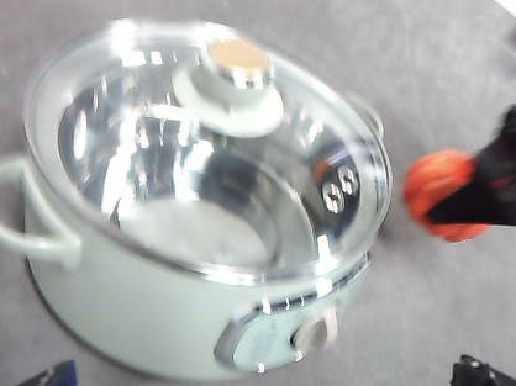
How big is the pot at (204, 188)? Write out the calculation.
Physical size ~ 23.0 cm
Edge pixels: (24, 111), (355, 295)
Size in pixels = sqrt((355 - 24)**2 + (295 - 111)**2) = 379 px
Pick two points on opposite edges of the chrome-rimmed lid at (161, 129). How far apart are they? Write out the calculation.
Physical size ~ 23.1 cm
Edge pixels: (44, 66), (370, 241)
Size in pixels = sqrt((370 - 44)**2 + (241 - 66)**2) = 370 px
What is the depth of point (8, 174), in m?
0.33
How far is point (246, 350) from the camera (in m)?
0.34
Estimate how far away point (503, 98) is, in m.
0.81
